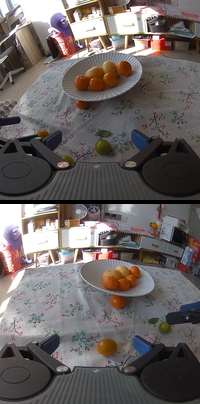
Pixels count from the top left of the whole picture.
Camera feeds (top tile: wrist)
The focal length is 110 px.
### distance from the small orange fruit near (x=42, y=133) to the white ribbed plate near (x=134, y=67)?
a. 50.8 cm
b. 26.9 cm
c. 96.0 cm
b

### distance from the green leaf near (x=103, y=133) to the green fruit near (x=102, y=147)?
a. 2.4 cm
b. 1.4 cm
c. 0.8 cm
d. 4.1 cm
d

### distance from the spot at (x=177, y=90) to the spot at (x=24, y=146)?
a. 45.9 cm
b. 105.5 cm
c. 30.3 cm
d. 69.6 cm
c

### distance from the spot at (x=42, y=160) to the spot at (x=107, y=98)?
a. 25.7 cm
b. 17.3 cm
b

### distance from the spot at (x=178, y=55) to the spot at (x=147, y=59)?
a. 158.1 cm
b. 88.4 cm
b

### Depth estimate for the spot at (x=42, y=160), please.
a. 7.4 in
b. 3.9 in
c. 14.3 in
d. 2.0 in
d

